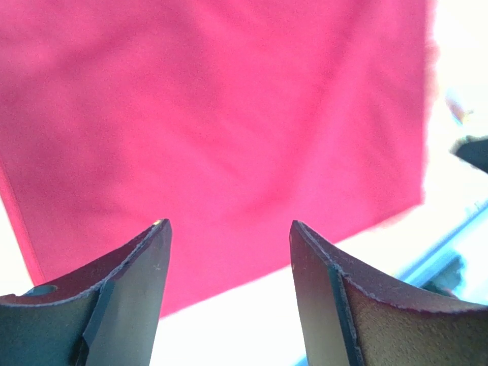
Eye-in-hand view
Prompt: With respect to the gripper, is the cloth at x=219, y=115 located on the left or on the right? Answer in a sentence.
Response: The answer is left.

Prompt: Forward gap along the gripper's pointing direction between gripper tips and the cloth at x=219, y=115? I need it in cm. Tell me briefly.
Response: Roughly 15.4 cm ahead of the tips.

